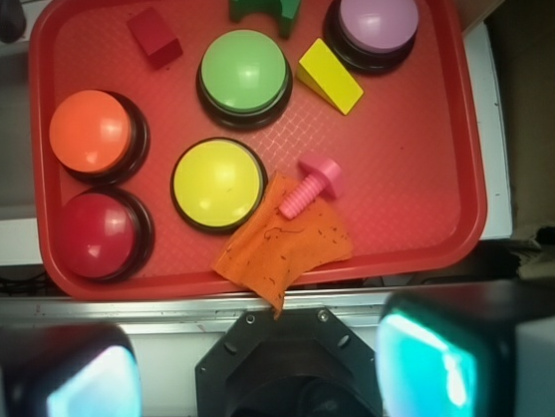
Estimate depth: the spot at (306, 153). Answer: 0.306 m
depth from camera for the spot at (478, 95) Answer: 0.344 m
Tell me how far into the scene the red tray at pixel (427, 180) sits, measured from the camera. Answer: 0.324 m
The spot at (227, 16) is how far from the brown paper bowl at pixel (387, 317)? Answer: I don't see the brown paper bowl anywhere in the frame.
